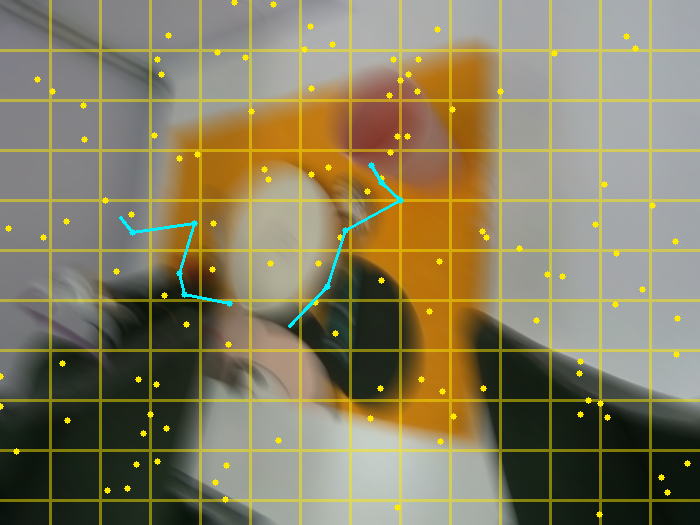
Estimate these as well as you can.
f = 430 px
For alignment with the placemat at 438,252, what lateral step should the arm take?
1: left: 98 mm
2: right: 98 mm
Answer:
2
